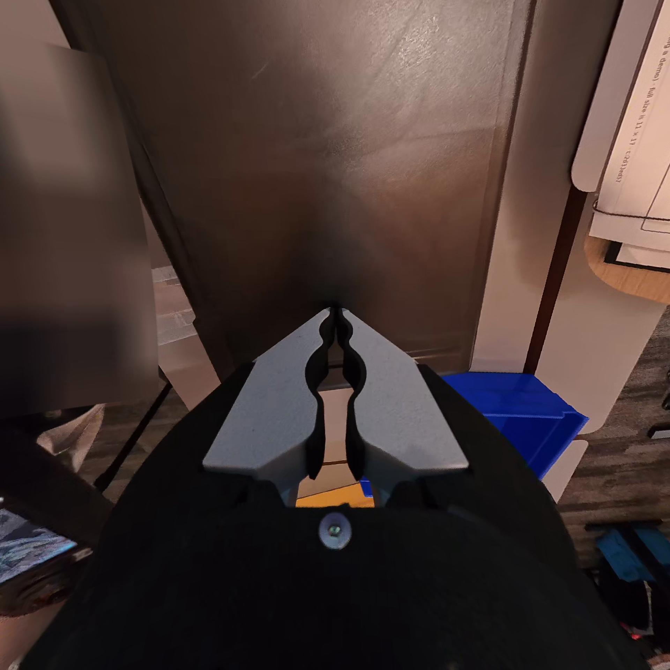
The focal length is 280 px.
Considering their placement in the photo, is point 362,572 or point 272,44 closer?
point 362,572

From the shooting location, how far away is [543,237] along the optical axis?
1.128 feet

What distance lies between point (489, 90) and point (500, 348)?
40.4 cm

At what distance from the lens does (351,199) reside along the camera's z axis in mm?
124

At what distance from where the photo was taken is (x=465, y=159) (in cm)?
11.7

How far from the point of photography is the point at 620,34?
0.244 meters

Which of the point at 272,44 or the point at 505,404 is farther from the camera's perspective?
the point at 505,404

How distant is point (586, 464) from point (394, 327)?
2.503 metres

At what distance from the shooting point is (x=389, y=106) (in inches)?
4.20

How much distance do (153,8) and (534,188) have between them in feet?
1.195

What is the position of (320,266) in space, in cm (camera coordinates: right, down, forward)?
(-0.7, -3.4, 14.1)

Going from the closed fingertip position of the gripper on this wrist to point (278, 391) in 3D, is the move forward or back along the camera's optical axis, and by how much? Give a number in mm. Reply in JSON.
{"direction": "back", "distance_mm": 69}

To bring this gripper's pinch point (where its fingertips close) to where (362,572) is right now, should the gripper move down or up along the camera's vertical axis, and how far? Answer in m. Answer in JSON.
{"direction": "down", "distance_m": 0.052}

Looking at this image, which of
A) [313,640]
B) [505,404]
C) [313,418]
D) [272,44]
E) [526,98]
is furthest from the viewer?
[505,404]

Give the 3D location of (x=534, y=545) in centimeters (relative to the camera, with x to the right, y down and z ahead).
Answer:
(3.6, 3.8, 5.1)

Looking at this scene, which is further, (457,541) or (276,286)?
(276,286)

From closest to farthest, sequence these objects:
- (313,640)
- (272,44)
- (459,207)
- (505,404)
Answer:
(313,640)
(272,44)
(459,207)
(505,404)

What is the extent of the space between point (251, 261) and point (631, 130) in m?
0.273

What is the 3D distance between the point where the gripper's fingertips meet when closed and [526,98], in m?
0.306

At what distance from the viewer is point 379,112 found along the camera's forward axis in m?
0.108

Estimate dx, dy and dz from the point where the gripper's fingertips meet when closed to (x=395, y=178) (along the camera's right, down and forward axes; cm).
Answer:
(2.6, -5.3, -3.2)

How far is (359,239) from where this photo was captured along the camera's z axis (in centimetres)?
13.4

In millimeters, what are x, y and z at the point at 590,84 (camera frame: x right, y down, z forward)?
(242, -237, 266)

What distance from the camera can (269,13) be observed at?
0.304 ft

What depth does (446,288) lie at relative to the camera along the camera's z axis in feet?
0.490

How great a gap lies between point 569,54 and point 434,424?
14.96 inches

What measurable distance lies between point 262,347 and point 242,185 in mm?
85
